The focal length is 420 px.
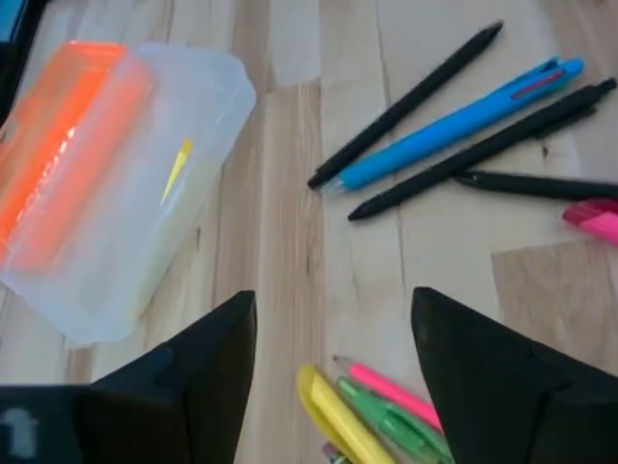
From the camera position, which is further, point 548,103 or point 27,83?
point 27,83

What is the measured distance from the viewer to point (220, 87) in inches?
12.75

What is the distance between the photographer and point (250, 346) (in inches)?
3.73

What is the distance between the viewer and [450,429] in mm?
86

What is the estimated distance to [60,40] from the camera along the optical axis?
0.50 metres

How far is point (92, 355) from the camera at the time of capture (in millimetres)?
294

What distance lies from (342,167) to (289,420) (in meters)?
0.15

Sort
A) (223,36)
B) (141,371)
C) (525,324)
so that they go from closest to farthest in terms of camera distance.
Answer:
(141,371) < (525,324) < (223,36)

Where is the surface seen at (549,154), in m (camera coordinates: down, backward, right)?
(-0.038, -0.211, 0.120)

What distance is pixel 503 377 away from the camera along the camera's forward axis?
0.220ft

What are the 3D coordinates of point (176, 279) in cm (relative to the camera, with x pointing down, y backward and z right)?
(3.2, -28.5, -9.1)

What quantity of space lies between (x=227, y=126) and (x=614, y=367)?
25.3 centimetres

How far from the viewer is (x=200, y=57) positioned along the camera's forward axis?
12.56 inches

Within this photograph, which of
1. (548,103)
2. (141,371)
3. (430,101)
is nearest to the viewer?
(141,371)

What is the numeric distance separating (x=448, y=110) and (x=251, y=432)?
0.21m

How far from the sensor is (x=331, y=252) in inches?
9.56

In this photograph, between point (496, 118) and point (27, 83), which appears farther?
point (27, 83)

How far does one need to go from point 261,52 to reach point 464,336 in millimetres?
309

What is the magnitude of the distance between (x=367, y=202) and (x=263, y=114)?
0.12m

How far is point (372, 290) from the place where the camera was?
0.735 ft

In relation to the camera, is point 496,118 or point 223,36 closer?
point 496,118

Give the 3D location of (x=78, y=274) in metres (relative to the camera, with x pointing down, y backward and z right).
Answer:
(0.033, -0.322, -0.180)

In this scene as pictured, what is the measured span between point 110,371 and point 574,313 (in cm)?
27.6
